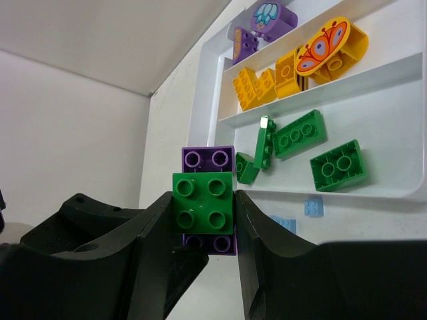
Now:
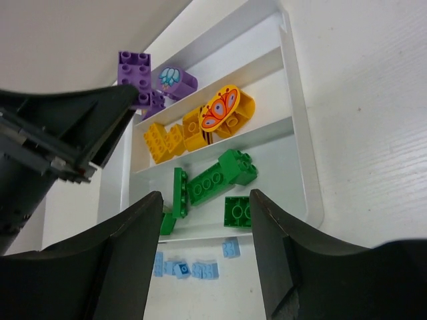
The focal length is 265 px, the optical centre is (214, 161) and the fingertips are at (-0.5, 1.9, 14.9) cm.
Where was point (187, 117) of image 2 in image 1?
[281, 60]
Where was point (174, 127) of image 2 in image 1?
[266, 71]
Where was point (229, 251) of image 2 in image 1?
[311, 210]
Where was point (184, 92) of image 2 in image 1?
[281, 31]
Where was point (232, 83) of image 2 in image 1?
[341, 15]
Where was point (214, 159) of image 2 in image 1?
[307, 108]
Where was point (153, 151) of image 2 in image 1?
[241, 97]
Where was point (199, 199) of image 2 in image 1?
[284, 151]
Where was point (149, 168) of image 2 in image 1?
[236, 115]
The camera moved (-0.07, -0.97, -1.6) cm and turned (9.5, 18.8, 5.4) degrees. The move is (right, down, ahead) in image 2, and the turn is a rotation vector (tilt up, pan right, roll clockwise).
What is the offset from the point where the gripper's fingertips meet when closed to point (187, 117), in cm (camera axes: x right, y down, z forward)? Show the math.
In image 1: (281, 60)
Lens distortion: small
Without the rotation = (281, 60) rotated by (-9.5, -18.8, -5.4) degrees = (184, 108)
Disparity in y = 108 - 117 = -9 px, too small to triangulate
Depth ~ 35.1 cm
Right of the camera = (x - centre x) * depth / focal length = (187 - 214) * 35.1 / 265 = -3.6 cm
Down from the camera = (y - centre y) * depth / focal length = (117 - 161) * 35.1 / 265 = -5.8 cm
From the fingertips = (right, down, depth) - fingertips = (-3.6, -5.8, 35.1) - (-0.5, 1.9, 14.9) = (-3.1, -7.7, 20.2) cm
Between the fingers? no
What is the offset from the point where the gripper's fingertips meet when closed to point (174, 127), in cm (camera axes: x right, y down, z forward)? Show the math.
In image 1: (266, 71)
Lens distortion: small
Without the rotation = (266, 71) rotated by (-9.5, -18.8, -5.4) degrees = (171, 118)
Disparity in y = 118 - 127 = -9 px, too small to triangulate
Depth ~ 37.2 cm
Right of the camera ~ -5.7 cm
Down from the camera ~ -4.9 cm
From the fingertips = (right, down, depth) - fingertips = (-5.7, -4.9, 37.2) - (-0.5, 1.9, 14.9) = (-5.2, -6.8, 22.3) cm
Between the fingers? no
